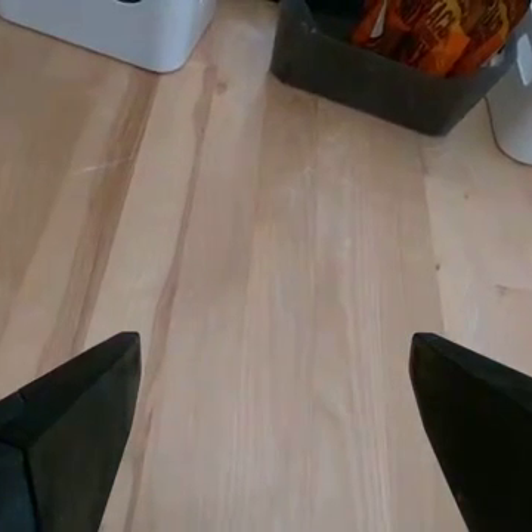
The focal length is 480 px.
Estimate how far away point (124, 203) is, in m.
0.34
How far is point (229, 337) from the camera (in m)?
0.30
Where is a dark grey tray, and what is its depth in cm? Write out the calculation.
Position in the image: (327, 67)
Endpoints: (275, 39), (486, 92)
Apparent size = √((486 - 275)² + (92 - 39)²) = 218 px
Physical size ≈ 18.2 cm
Depth = focal length · physical size / apparent size = 480 · 18.2 / 218 = 40.1 cm
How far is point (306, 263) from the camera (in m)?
0.34
